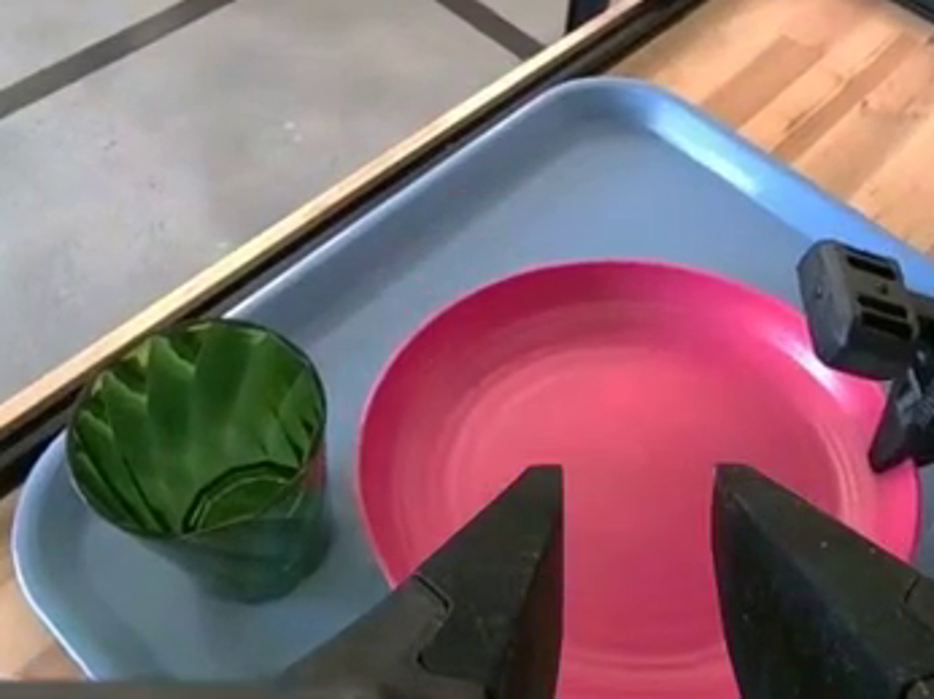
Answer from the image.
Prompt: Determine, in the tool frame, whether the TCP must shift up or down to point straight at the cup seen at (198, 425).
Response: Down.

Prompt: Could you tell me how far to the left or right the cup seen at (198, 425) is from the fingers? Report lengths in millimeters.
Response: Left by 163 mm.

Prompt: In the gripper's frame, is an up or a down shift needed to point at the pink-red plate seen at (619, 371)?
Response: Down.

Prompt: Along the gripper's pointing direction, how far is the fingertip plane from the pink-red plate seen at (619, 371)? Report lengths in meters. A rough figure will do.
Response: 0.34 m.

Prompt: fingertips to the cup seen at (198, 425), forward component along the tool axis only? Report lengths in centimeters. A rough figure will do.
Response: 23 cm.

